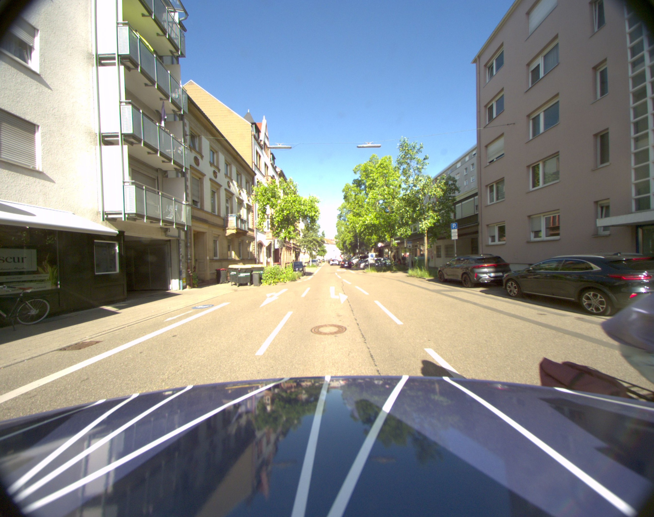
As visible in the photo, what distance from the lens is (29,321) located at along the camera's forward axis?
238 inches

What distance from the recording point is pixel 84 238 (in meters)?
6.34

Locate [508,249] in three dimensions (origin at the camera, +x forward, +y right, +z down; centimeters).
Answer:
(1415, 1108, -71)

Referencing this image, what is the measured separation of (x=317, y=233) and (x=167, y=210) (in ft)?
104

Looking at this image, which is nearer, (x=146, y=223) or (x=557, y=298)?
(x=557, y=298)

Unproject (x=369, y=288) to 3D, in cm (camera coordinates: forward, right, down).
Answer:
(1245, 222, 149)

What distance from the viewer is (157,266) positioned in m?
12.2

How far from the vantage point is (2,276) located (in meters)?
5.73

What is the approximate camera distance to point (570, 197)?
10.4 metres

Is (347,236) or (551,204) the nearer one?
(551,204)

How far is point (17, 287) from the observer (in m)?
6.92

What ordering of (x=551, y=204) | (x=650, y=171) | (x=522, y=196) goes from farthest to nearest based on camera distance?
(x=522, y=196)
(x=551, y=204)
(x=650, y=171)

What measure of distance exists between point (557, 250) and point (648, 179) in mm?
3765

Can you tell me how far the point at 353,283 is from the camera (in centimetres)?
1534

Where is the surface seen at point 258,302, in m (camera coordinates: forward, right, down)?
(9.47, -2.87, 1.72)

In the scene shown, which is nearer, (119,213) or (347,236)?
(119,213)

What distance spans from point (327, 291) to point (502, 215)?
481 inches

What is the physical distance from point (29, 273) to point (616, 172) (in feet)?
64.1

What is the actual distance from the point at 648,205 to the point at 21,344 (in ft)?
62.2

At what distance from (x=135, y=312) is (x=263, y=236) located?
20326mm

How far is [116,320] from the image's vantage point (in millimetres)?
7079

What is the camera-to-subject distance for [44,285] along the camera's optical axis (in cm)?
675

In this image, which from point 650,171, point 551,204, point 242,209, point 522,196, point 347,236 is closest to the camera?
point 650,171
